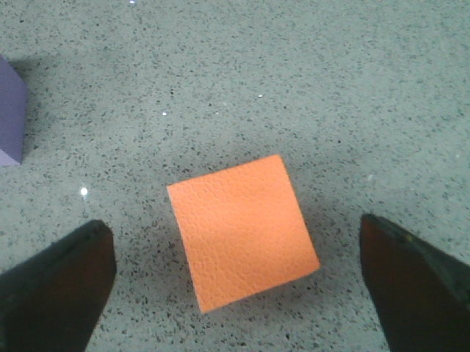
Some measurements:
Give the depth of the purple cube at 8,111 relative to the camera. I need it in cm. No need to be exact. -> around 22 centimetres
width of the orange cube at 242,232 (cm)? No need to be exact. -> around 6 centimetres
